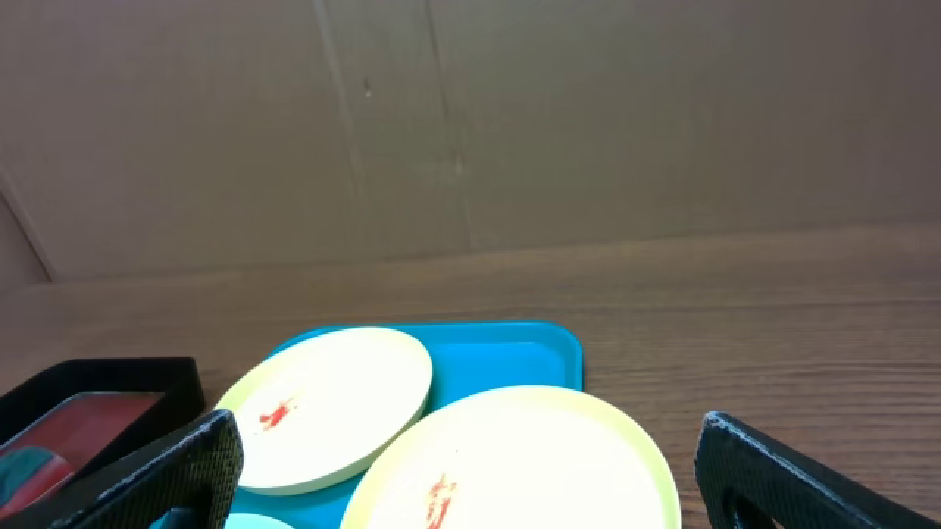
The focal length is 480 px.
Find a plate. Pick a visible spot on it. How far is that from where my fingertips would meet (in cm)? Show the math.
Where the fingertips would meet: pixel (465, 437), depth ≈ 9.5 cm
Plate: pixel (531, 456), depth ≈ 31.6 cm
Forward = object depth - fingertip depth = 31.6 - 9.5 = 22.1 cm
Right of the fingertips ≈ 4.4 cm
Down from the fingertips ≈ 9.4 cm
Distance = √(forward² + right² + down²) = √(22.1² + 4.4² + 9.4²) = 24.4 cm
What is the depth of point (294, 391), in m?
0.430
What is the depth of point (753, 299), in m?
0.450
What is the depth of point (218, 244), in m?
0.754
